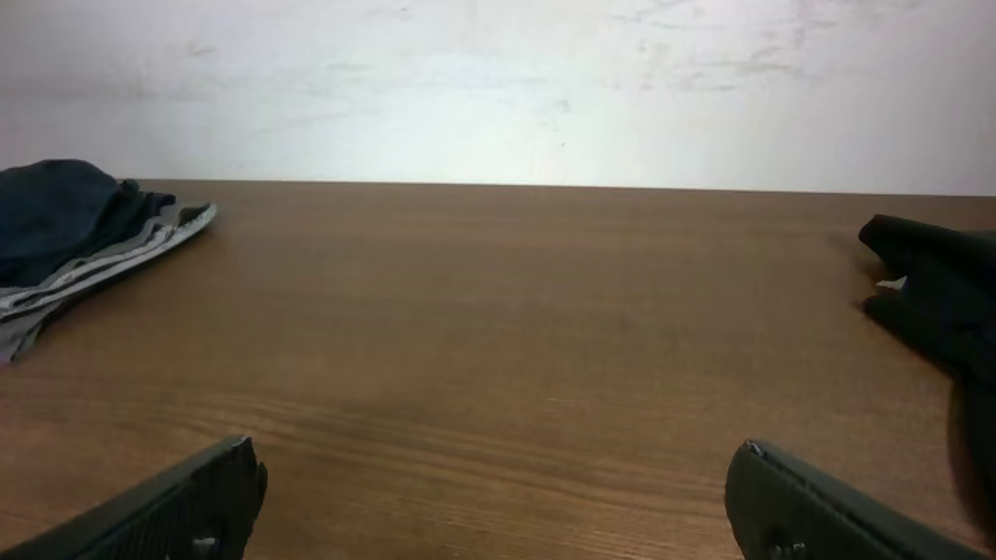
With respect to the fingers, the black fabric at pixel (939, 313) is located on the right.
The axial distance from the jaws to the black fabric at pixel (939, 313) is 0.234 m.
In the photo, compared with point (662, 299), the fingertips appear lower.
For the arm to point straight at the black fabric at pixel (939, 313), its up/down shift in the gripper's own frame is 0.094 m down.
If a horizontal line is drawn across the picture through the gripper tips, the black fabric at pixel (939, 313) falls above it.
